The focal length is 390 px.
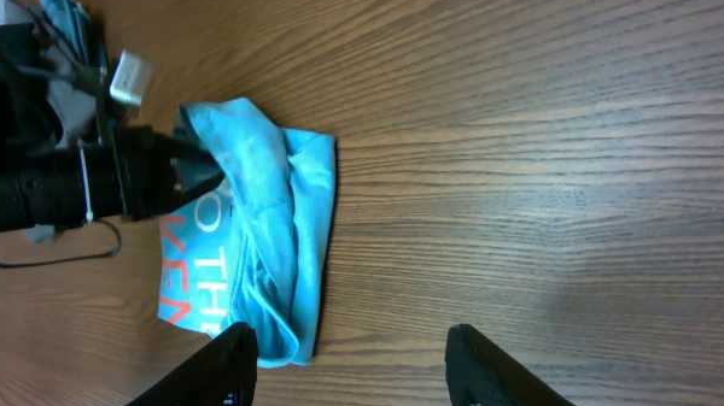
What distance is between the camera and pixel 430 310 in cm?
30.0

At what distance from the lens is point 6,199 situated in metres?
0.25

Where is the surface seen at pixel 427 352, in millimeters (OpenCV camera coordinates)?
(50, 114, 299)

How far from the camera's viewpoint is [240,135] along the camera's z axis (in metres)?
0.34

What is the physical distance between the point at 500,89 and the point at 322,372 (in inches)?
10.79

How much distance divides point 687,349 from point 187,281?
1.284 feet

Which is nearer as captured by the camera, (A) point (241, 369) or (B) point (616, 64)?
(A) point (241, 369)

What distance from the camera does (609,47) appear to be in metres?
0.25

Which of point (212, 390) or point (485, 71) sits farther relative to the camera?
point (485, 71)

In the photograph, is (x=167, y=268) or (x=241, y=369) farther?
(x=167, y=268)

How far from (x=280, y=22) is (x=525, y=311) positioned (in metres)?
0.34

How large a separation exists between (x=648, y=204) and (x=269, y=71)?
0.33 meters

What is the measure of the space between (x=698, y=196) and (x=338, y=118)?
255 mm

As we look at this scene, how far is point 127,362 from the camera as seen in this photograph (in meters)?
0.49

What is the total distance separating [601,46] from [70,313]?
0.71 m

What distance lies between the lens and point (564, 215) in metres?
0.26

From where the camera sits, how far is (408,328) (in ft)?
1.01

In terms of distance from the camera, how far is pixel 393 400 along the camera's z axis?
0.31 m

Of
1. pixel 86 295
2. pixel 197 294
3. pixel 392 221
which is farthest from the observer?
pixel 86 295

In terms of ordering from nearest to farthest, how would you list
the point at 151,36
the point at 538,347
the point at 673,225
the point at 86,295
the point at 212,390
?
the point at 212,390
the point at 673,225
the point at 538,347
the point at 151,36
the point at 86,295

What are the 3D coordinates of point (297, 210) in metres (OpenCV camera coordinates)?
(-0.056, 0.006, 0.341)

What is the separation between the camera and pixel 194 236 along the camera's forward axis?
0.38 metres

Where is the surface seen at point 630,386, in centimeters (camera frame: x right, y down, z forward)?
(16.1, 11.0, 23.8)
